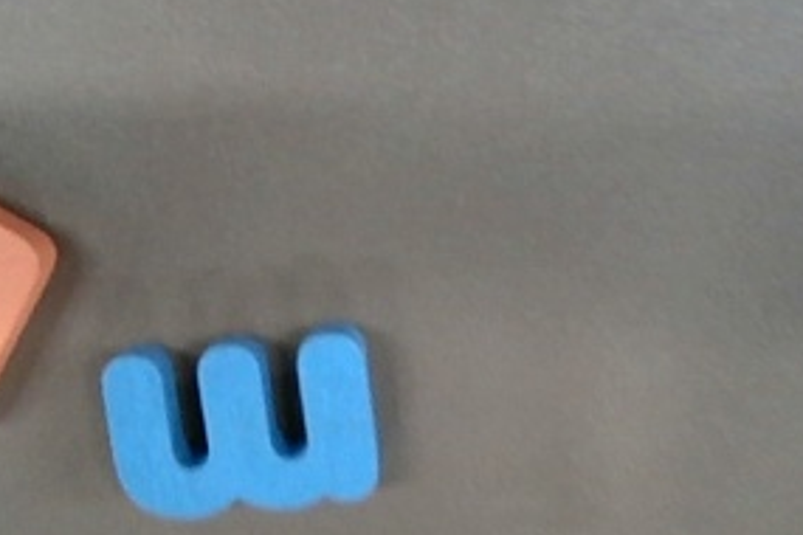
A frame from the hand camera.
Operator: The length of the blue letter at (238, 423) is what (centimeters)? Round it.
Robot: roughly 4cm
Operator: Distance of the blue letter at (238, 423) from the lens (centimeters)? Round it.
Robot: roughly 15cm
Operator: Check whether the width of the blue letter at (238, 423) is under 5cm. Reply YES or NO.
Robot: YES
